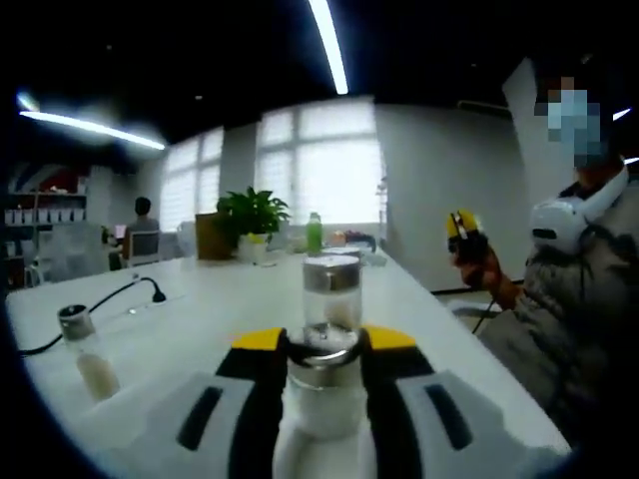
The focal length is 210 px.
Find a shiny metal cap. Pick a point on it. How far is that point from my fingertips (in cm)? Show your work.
Where the fingertips would meet: pixel (320, 317), depth ≈ 12.4 cm
Shiny metal cap: pixel (326, 273), depth ≈ 17.5 cm
Forward = object depth − fingertip depth = 17.5 − 12.4 = 5.1 cm
Right of the fingertips ≈ 0.4 cm
Down from the fingertips ≈ -1.9 cm
Total distance = √(forward² + right² + down²) = √(5.1² + 0.4² + (-1.9)²) = 5.5 cm
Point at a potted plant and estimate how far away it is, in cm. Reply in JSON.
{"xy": [252, 212], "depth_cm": 97.7}
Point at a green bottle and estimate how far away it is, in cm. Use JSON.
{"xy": [314, 229], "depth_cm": 85.6}
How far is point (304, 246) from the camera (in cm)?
124.4
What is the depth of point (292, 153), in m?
2.645
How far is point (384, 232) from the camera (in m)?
2.403
